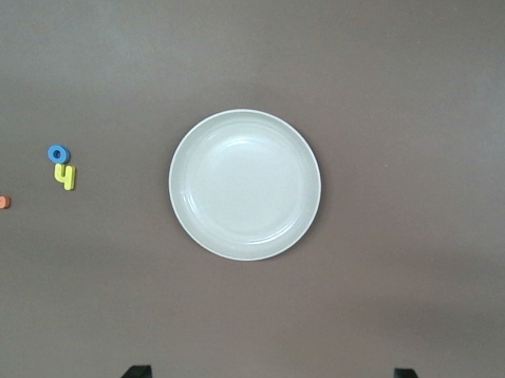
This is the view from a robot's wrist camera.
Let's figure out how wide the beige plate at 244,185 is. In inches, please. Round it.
8
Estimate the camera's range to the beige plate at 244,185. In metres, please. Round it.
0.55
